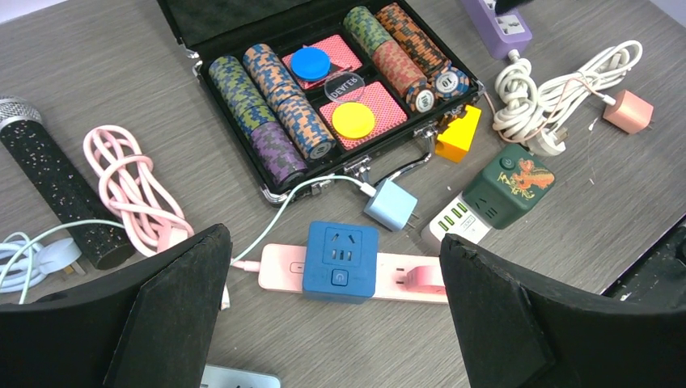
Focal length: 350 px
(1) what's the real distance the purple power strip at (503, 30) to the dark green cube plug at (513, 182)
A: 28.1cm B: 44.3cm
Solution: A
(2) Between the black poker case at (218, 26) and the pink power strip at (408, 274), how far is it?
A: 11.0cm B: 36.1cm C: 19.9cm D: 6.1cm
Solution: B
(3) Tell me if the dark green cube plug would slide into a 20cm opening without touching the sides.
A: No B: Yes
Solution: B
